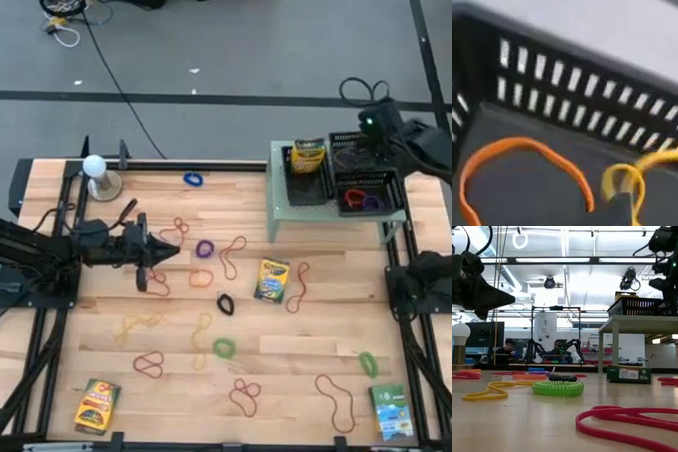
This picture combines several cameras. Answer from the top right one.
What is the depth value of the spot at column 612, row 29? Round it. Use a full sentence.
In this image, the depth of the spot at column 612, row 29 is roughly 1.4 metres.

ok so the spot at column 560, row 161 and the spot at column 546, row 23, which one is further away from the camera in this shot
Use a full sentence.
Out of the spot at column 560, row 161 and the spot at column 546, row 23, the one further from the camera is the spot at column 546, row 23.

The spot at column 543, row 11 or the spot at column 619, row 186: which one is farther away from the camera? Use a full sentence.
Of the two, the spot at column 543, row 11 and the spot at column 619, row 186, the farther is the spot at column 543, row 11.

how far between the spot at column 623, row 181 and the spot at column 649, row 14
Round it. Use a full sentence.
Measured point to point, the spot at column 623, row 181 and the spot at column 649, row 14 are 1.3 metres apart.

Which has the lower depth value, the spot at column 649, row 14 or the spot at column 623, row 181? Use a full sentence.
From the camera's viewpoint, the closer of the spot at column 649, row 14 and the spot at column 623, row 181 is the spot at column 623, row 181.

how far the spot at column 560, row 161 from the spot at column 546, row 23
Round it. Use a full sentence.
The spot at column 560, row 161 and the spot at column 546, row 23 sit about 1.2 metres from each other.

